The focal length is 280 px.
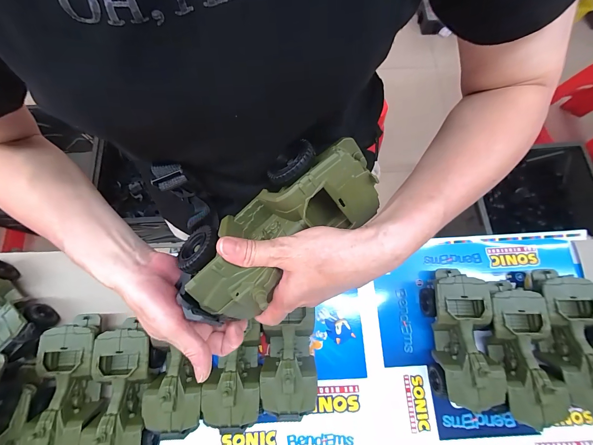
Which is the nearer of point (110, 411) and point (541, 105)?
point (541, 105)

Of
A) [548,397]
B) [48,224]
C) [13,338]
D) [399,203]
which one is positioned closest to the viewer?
[399,203]

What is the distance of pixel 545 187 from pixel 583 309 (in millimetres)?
862

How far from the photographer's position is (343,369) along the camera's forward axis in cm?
44.2

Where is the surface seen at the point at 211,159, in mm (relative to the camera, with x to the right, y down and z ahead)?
(-69, -51, 225)

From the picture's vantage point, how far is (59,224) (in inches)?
9.93

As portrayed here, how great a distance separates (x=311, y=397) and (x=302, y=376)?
29 millimetres

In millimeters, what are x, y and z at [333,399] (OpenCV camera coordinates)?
(58, 277, 430)

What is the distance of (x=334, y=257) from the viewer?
191mm

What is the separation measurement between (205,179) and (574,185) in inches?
53.15

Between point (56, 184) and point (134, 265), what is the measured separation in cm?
11.5

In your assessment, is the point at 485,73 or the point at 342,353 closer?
the point at 485,73

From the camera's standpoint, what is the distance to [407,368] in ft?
1.458

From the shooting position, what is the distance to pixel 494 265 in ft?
1.604

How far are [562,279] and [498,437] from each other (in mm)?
257

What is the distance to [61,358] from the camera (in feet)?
1.341

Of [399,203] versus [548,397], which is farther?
[548,397]

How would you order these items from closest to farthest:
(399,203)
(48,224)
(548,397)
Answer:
(399,203), (48,224), (548,397)

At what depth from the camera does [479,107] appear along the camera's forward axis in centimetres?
23.2

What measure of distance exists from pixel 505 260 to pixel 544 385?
0.200 metres

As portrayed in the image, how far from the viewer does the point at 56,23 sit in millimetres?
128

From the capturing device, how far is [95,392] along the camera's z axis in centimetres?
41.7

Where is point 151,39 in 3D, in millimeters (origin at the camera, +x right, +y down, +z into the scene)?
(-72, -91, 137)
